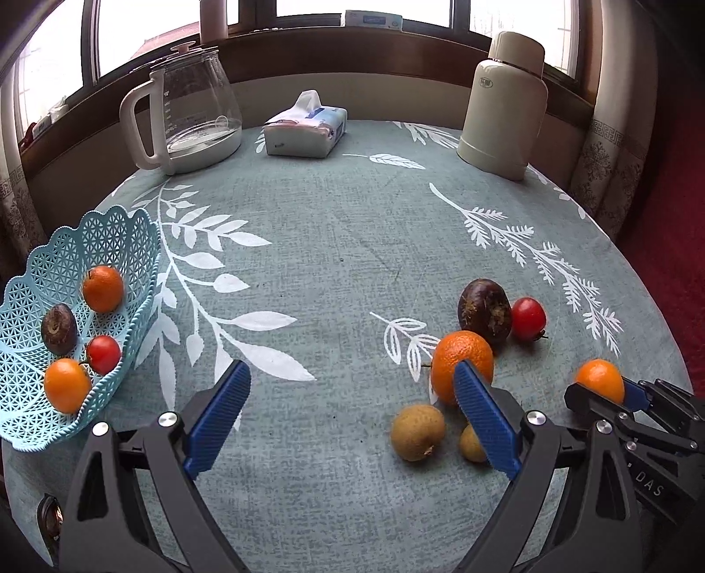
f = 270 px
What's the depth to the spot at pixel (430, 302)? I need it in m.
Roughly 0.184 m
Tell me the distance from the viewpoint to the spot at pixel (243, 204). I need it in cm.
Roughly 25.2 cm
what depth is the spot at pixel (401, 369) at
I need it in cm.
Roughly 15.0 cm
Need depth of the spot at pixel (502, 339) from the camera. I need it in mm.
Roughly 152 mm
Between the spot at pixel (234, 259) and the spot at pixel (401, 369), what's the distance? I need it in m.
Roughly 0.149 m
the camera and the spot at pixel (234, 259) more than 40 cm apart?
Nope
